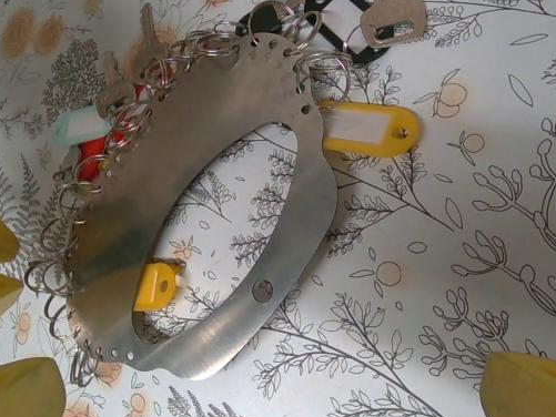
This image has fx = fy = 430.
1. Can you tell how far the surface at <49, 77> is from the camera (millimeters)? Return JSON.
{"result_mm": 280}
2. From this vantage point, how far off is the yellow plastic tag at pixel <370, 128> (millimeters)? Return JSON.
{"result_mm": 167}
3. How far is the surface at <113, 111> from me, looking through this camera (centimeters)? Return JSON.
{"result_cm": 23.3}
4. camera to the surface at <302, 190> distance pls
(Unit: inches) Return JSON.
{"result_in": 6.9}
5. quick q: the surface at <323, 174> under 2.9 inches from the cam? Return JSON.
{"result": false}
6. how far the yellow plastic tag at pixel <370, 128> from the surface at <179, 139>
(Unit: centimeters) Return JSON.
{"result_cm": 9.6}
